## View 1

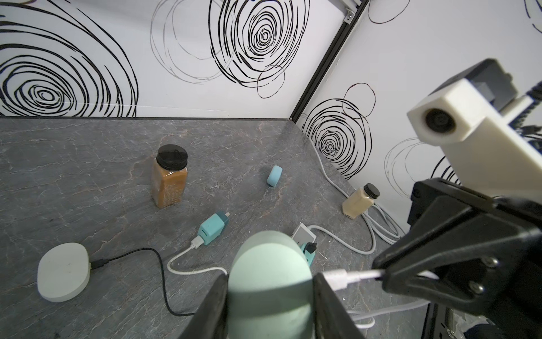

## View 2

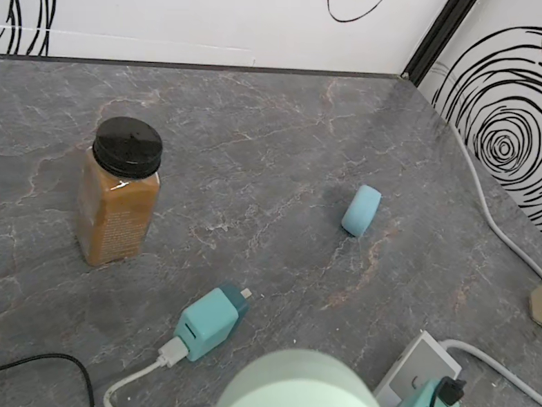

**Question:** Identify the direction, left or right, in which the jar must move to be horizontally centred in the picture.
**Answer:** right

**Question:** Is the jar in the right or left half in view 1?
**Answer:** left

